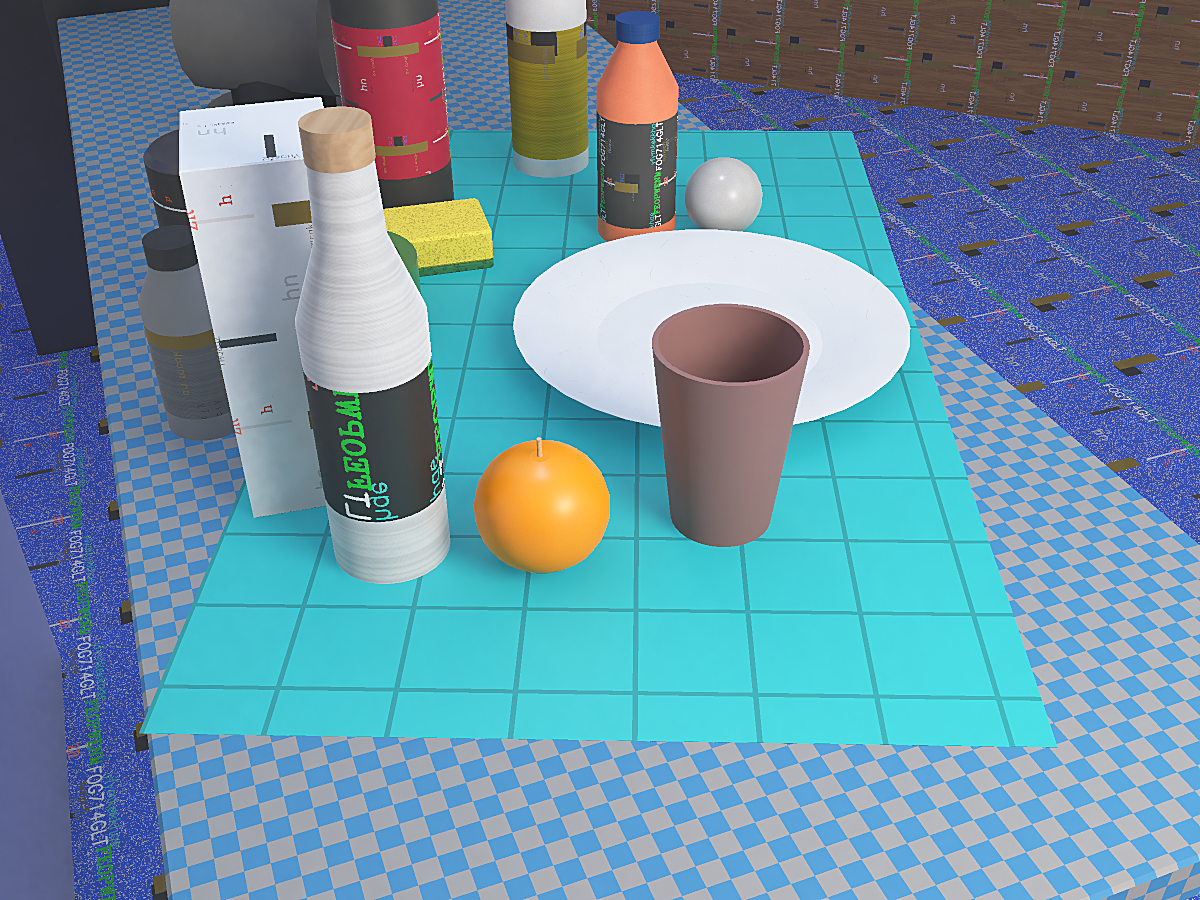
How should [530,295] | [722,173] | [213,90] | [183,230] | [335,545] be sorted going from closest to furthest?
1. [335,545]
2. [183,230]
3. [530,295]
4. [722,173]
5. [213,90]

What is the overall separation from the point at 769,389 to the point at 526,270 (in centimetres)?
35.3

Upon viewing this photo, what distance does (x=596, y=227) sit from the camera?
96.6cm

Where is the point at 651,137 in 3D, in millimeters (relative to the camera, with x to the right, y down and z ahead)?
(36, -216, 890)

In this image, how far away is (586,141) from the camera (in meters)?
1.044

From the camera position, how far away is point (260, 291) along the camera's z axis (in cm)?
61.5

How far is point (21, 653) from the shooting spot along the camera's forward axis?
1563 mm

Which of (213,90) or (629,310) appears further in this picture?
(213,90)

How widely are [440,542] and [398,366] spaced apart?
0.372ft

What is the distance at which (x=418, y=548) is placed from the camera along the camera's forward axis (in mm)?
640

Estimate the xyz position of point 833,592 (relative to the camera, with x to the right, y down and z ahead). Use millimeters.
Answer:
(116, 71, 638)

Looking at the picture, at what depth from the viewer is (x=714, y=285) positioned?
2.898 feet

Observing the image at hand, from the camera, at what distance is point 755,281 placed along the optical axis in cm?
88.3

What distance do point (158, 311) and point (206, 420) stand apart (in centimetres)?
7.2

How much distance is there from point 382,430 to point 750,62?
331.5cm

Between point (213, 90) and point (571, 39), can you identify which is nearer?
point (571, 39)

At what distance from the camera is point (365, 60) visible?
0.892 meters
